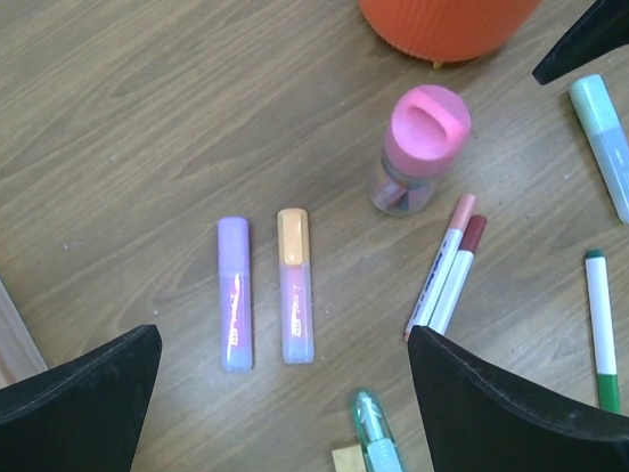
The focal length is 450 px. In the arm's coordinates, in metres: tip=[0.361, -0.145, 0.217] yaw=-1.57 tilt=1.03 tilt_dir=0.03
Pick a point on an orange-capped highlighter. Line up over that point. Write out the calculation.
Orange-capped highlighter: at (296, 322)
Spot straight below the gripper: (305, 343)
Gap right in the image ≈ -0.007 m
Gap up in the image ≈ 0.016 m
Image right, in the arm's axes = (cos(yaw), sin(yaw)) = (cos(-1.57), sin(-1.57)) = (0.001, -1.000)
Image up, in the arm's axes = (-sin(yaw), cos(yaw)) = (1.000, 0.001)
Move = gap right × image right + gap up × image up = -0.007 × (0.001, -1.000) + 0.016 × (1.000, 0.001) = (0.016, 0.007) m
Target = tip + move = (0.361, -0.145) + (0.016, 0.007) = (0.377, -0.138) m
Distance to move = √(0.016² + 0.007²) = 0.017 m
Lined up already (within 0.02 m)? 0.017 < 0.02, so yes
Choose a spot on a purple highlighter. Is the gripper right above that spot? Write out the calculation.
Purple highlighter: at (234, 247)
Spot straight below the gripper: (305, 343)
Gap right in the image ≈ -0.054 m
Gap up in the image ≈ 0.072 m
Image right, in the arm's axes = (cos(yaw), sin(yaw)) = (cos(-1.57), sin(-1.57)) = (0.001, -1.000)
Image up, in the arm's axes = (-sin(yaw), cos(yaw)) = (1.000, 0.001)
Move = gap right × image right + gap up × image up = -0.054 × (0.001, -1.000) + 0.072 × (1.000, 0.001) = (0.072, 0.054) m
Target = tip + move = (0.361, -0.145) + (0.072, 0.054) = (0.433, -0.091) m
Distance to move = √(0.072² + 0.054²) = 0.090 m
Lined up (within 0.02 m)? 0.090 ≥ 0.02, so no
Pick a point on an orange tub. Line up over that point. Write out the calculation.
Orange tub: at (439, 31)
Spot straight below the gripper: (305, 343)
Gap right in the image ≈ 0.095 m
Gap up in the image ≈ 0.214 m
Image right, in the arm's axes = (cos(yaw), sin(yaw)) = (cos(-1.57), sin(-1.57)) = (0.001, -1.000)
Image up, in the arm's axes = (-sin(yaw), cos(yaw)) = (1.000, 0.001)
Move = gap right × image right + gap up × image up = 0.095 × (0.001, -1.000) + 0.214 × (1.000, 0.001) = (0.214, -0.095) m
Target = tip + move = (0.361, -0.145) + (0.214, -0.095) = (0.575, -0.240) m
Distance to move = √(0.214² + (-0.095)²) = 0.234 m
Lined up already (within 0.02 m)? 0.234 ≥ 0.02, so no
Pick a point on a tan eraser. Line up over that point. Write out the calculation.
Tan eraser: at (350, 468)
Spot straight below the gripper: (305, 343)
Gap right in the image ≈ 0.032 m
Gap up in the image ≈ -0.089 m
Image right, in the arm's axes = (cos(yaw), sin(yaw)) = (cos(-1.57), sin(-1.57)) = (0.001, -1.000)
Image up, in the arm's axes = (-sin(yaw), cos(yaw)) = (1.000, 0.001)
Move = gap right × image right + gap up × image up = 0.032 × (0.001, -1.000) + (-0.089) × (1.000, 0.001) = (-0.089, -0.032) m
Target = tip + move = (0.361, -0.145) + (-0.089, -0.032) = (0.272, -0.177) m
Distance to move = √((-0.089)² + (-0.032)²) = 0.095 m
Lined up already (within 0.02 m)? 0.095 ≥ 0.02, so no
